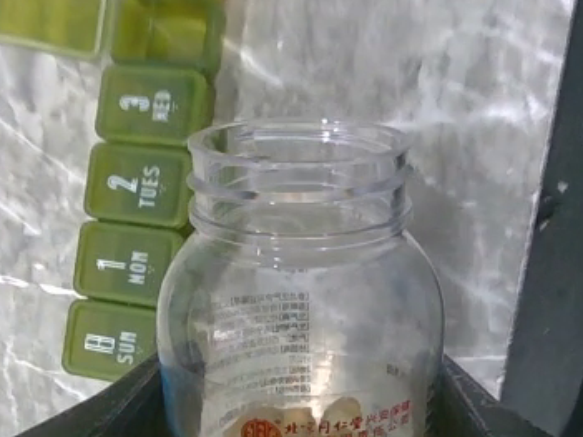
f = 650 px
As seen in the photo, which lies farther from the camera: the spot at pixel 220,378 or the spot at pixel 552,93?
Answer: The spot at pixel 552,93
As seen in the photo, which lies farther from the camera: the spot at pixel 519,328 or the spot at pixel 284,24?
Answer: The spot at pixel 284,24
How far away from the viewer does the spot at pixel 515,281 sit? Give it in cm. A rough figure will do.
Answer: Roughly 23 centimetres
